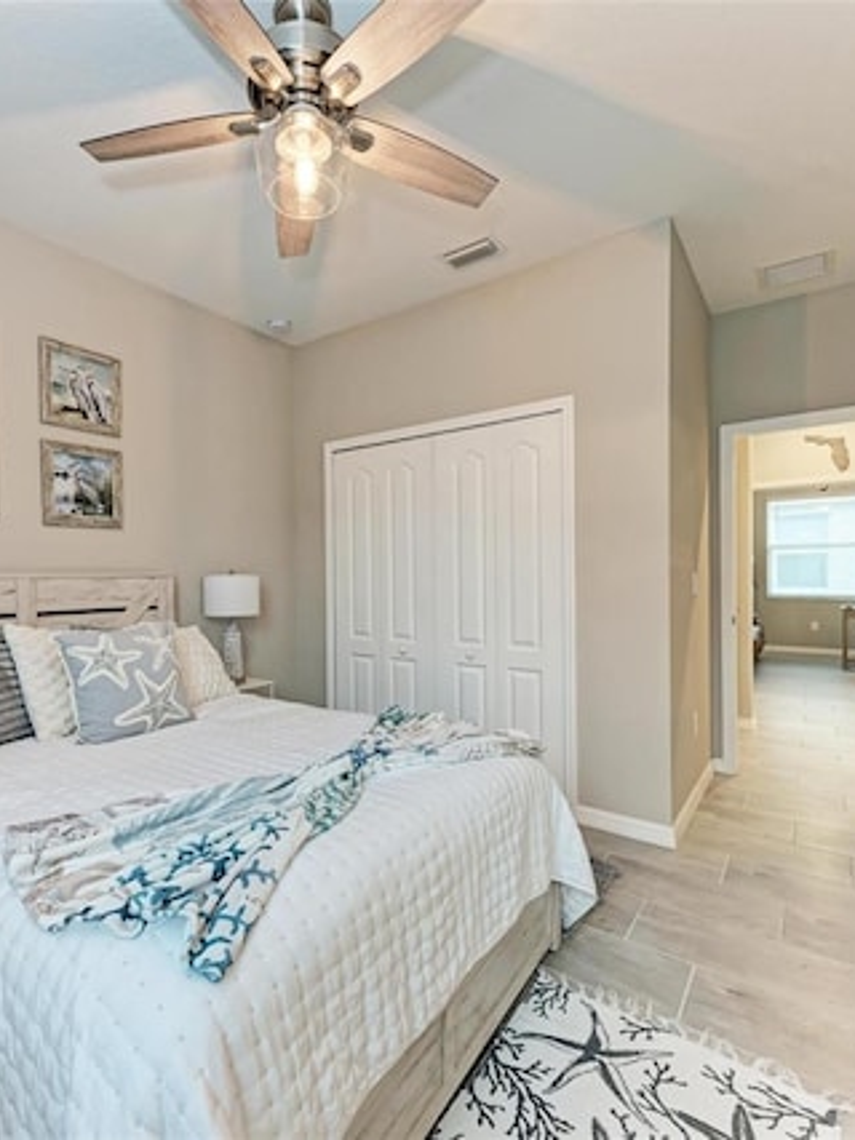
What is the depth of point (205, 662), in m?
3.012
